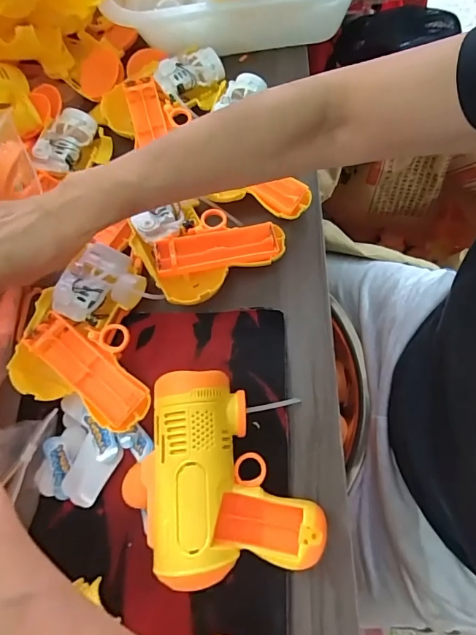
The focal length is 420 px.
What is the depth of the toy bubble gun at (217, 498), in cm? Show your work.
Opposite edges: (203, 371), (203, 590)
Real size ~ 16.5 cm
Apparent size = 590 - 371 = 219 px
Distance from the camera = focal length * real size / apparent size = 420 * 16.5 / 219 = 31.6 cm
